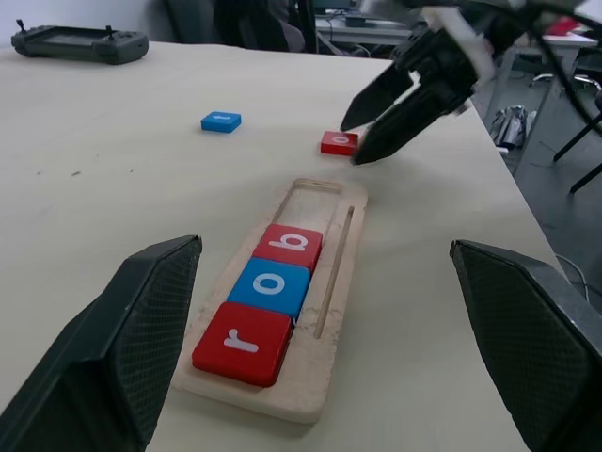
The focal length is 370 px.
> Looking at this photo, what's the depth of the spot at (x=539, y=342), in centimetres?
6.7 centimetres
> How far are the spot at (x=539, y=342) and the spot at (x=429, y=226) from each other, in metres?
0.191 metres
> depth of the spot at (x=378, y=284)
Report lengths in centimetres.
20.1 centimetres
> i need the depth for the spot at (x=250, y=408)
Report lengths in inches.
5.5 inches
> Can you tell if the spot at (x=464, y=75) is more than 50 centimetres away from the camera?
No
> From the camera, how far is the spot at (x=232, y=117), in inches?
15.0 inches
